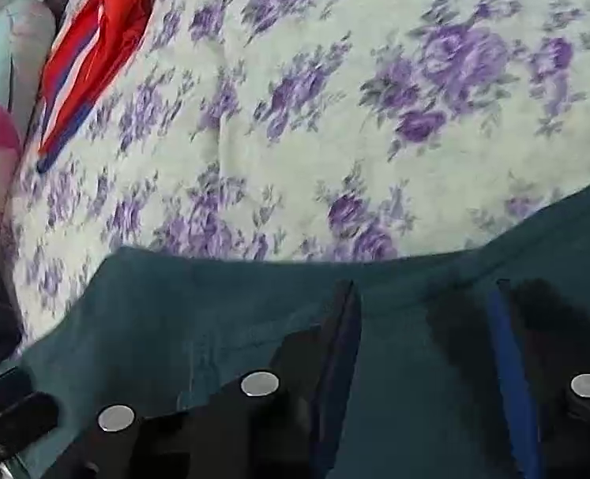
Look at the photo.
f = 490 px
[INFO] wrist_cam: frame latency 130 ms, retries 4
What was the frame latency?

130 ms

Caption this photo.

Gripper over teal cloth on floral fabric

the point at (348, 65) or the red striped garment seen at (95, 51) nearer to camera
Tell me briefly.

That would be the point at (348, 65).

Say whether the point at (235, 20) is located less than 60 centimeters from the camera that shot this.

yes

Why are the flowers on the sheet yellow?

The flowers on the sheet are purple, not yellow.

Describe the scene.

A dark teal cloth lies across a pale sheet printed with purple flowers. A red item with blue and white stripes is in the upper left corner. Dark gripper parts with pale round dots reach in from the bottom.

